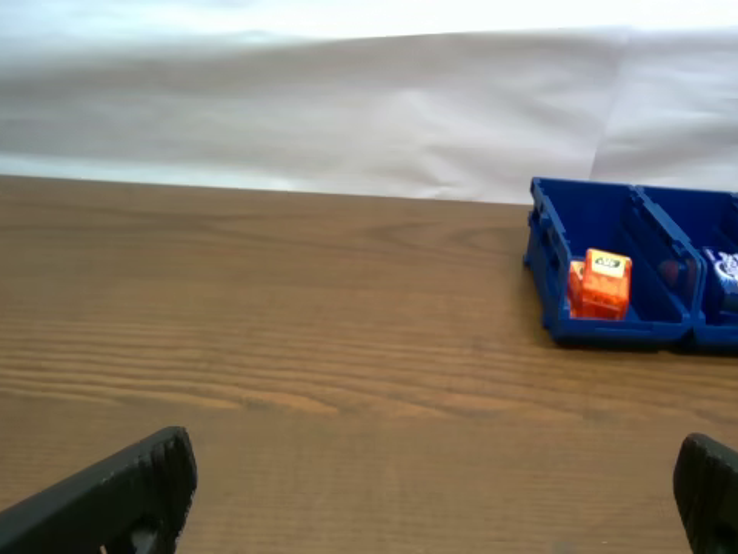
- Is the target, the blue pack, left or right of where the fingers are?
= right
- Is the orange box @ x=608, y=271 on the gripper's right or left side?
= right
- Camera distance of the blue pack (cm)? Digits only.
= 38.9
